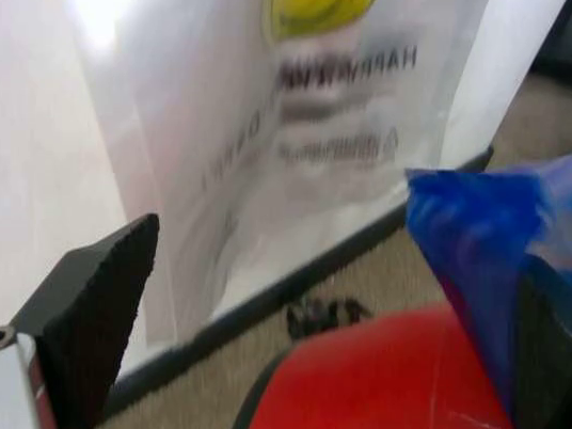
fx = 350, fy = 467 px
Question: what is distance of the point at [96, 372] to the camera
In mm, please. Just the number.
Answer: 83

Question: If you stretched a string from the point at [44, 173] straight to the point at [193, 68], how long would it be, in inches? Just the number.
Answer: 5.1

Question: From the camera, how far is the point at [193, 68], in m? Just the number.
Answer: 0.164

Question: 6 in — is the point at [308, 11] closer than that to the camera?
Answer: no

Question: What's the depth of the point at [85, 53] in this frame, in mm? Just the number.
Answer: 131

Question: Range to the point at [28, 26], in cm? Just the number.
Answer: 17.4

